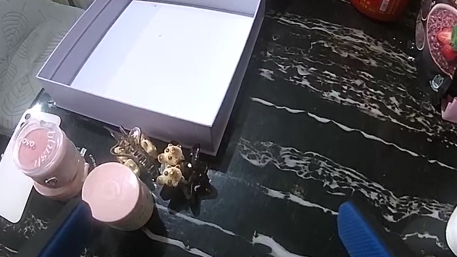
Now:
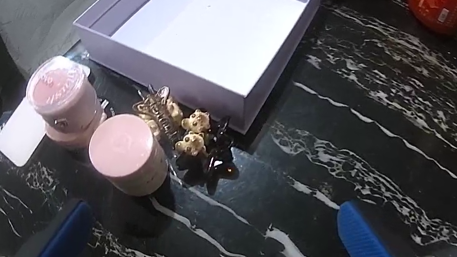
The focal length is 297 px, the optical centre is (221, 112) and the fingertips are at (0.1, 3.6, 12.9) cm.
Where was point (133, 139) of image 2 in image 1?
[120, 185]
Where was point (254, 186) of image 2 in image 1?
[233, 200]
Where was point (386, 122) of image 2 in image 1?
[342, 118]
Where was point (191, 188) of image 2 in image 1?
[178, 213]
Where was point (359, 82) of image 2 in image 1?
[312, 86]
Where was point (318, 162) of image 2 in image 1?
[286, 168]
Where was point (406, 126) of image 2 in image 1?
[361, 118]
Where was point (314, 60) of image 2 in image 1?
[266, 72]
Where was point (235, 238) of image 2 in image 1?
[227, 249]
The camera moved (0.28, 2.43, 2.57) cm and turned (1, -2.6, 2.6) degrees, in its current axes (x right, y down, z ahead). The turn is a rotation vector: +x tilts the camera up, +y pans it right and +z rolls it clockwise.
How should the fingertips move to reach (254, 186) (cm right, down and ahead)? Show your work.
In image 1: (233, 200)
Lens distortion: too large to triangulate
Depth by eye ≈ 25.0 cm
Right of the camera ≈ 2.8 cm
Down from the camera ≈ 6.4 cm
From the fingertips = (right, down, depth) - fingertips = (2.8, 6.4, 25.0) - (0.1, 3.6, 12.9) = (2.7, 2.8, 12.1) cm
Would closing now pinch that exact spot? no
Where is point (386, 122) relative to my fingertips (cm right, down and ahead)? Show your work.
In image 1: (342, 118)
Lens distortion: too large to triangulate
Depth by eye ≈ 26.6 cm
Right of the camera ≈ 16.5 cm
Down from the camera ≈ 1.0 cm
From the fingertips = (right, down, depth) - fingertips = (16.5, 1.0, 26.6) - (0.1, 3.6, 12.9) = (16.4, -2.6, 13.7) cm
Would closing now pinch that exact spot? no
